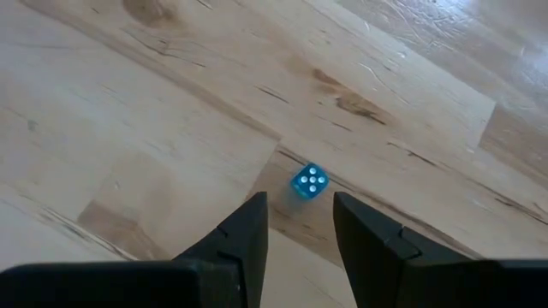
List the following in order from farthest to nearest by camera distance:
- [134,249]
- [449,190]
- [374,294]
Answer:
1. [449,190]
2. [134,249]
3. [374,294]

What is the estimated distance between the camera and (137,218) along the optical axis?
0.134m

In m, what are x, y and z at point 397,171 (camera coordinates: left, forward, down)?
(-0.066, 0.154, 0.011)

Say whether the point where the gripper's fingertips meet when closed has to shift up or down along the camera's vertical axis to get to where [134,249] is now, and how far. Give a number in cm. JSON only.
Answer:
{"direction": "down", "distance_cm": 2.8}

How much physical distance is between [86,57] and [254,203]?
0.126 meters

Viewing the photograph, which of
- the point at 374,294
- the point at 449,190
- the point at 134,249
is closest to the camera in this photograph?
the point at 374,294

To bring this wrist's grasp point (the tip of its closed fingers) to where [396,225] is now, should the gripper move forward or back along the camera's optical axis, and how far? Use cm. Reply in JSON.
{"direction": "back", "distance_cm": 3.5}

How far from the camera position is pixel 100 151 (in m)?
0.137

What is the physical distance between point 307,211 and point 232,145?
5.2cm

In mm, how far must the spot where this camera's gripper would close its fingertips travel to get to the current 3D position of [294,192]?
36

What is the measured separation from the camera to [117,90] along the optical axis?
5.62 inches

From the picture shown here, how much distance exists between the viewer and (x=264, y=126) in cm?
14.9

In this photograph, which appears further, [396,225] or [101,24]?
[101,24]

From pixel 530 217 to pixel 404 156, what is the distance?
84 mm

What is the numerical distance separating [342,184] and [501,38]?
14.5cm

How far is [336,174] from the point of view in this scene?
0.149 metres

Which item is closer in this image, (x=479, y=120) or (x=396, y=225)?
(x=396, y=225)

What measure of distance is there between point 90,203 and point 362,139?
14.4 centimetres

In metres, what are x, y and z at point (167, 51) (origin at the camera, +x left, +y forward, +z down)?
(0.061, 0.149, -0.055)

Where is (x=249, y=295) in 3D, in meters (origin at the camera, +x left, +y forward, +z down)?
(0.007, 0.067, 0.035)

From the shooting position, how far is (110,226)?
0.132 meters

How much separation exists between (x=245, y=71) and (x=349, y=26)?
69 mm

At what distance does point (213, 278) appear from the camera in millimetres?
41

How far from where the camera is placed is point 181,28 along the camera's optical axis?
0.152m

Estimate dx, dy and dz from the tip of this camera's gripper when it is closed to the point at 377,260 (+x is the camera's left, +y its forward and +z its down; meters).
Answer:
(-0.014, -0.040, 0.009)

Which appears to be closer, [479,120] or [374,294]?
[374,294]

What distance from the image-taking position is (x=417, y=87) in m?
0.163
